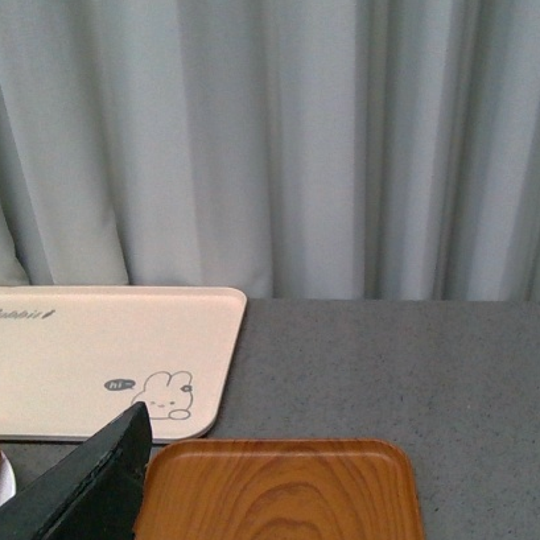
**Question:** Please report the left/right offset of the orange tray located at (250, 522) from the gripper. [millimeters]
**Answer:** left: 57

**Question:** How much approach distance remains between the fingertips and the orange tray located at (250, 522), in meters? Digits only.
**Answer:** 0.184

